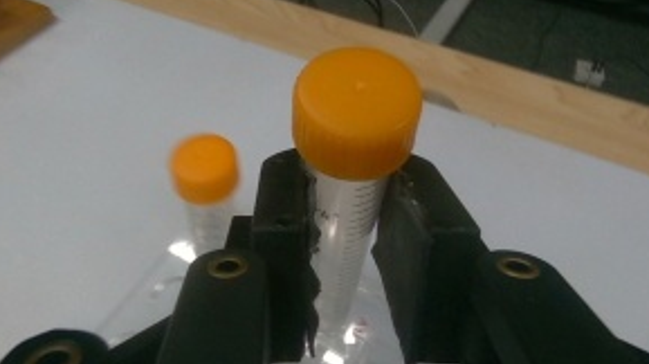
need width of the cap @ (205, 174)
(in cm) 2.0 cm
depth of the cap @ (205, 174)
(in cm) 14.4 cm
